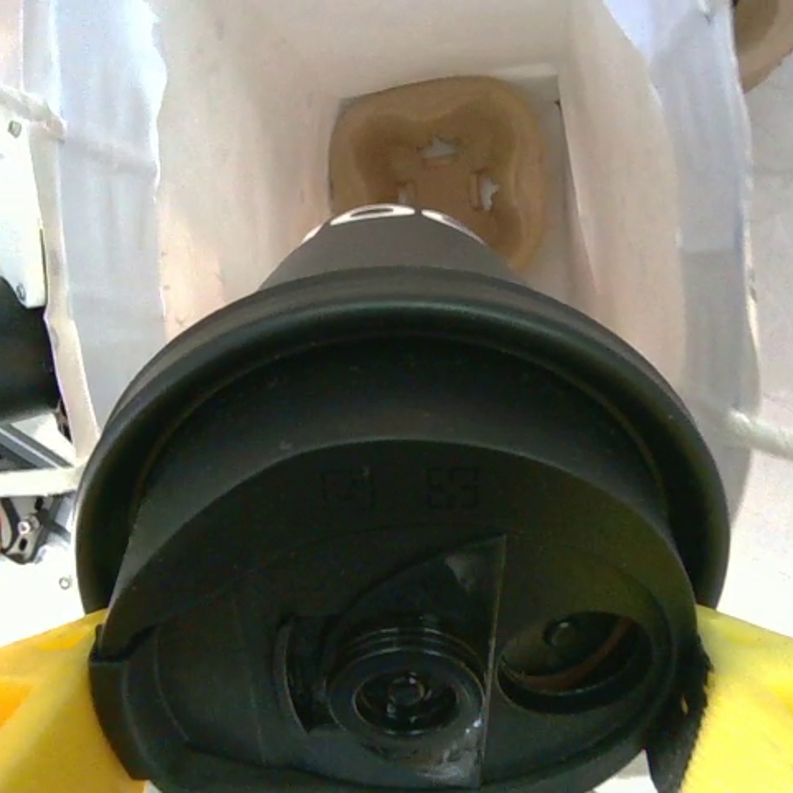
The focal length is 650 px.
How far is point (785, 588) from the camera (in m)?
0.364
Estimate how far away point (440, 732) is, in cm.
7.9
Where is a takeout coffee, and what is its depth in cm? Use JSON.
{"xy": [394, 479], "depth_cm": 6.7}
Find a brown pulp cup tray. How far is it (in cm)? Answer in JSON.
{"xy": [440, 157], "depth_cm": 36.2}
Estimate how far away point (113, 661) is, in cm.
7.5
